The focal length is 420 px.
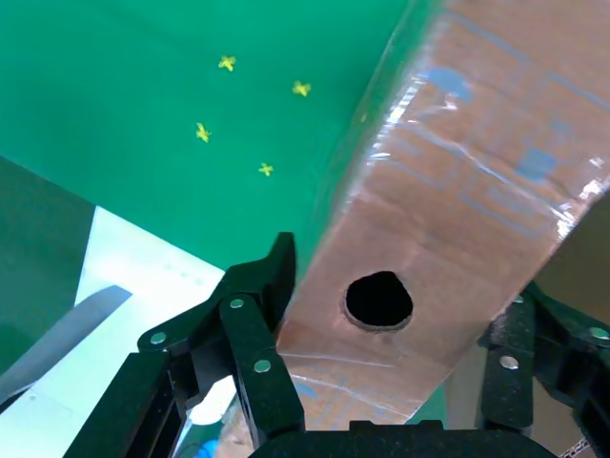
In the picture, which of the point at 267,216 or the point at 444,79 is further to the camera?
the point at 267,216

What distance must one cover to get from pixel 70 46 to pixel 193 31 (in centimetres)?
11.5

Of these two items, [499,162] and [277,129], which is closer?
[499,162]

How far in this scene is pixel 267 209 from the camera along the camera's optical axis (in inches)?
15.61

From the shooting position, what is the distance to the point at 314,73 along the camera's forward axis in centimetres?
32.4

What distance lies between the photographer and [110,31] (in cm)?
35.3

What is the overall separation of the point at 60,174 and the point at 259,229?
0.211 metres

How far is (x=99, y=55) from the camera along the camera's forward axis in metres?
0.367

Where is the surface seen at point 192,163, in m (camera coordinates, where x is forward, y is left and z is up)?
(0.395, 0.103, 0.060)

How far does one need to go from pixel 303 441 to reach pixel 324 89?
296mm

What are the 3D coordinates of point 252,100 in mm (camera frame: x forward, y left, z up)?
(349, 43, 106)

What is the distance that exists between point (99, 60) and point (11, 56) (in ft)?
0.281

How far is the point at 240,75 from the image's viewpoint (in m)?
0.341

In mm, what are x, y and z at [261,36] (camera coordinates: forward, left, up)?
(322, 32, 146)

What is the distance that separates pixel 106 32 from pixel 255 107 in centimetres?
13.4

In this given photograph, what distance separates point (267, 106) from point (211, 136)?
0.061 metres

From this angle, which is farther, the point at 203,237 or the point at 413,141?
the point at 203,237

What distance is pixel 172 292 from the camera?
48.4 cm

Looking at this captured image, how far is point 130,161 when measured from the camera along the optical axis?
412mm

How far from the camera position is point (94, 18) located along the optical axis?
352 millimetres

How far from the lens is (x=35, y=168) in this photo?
0.446m
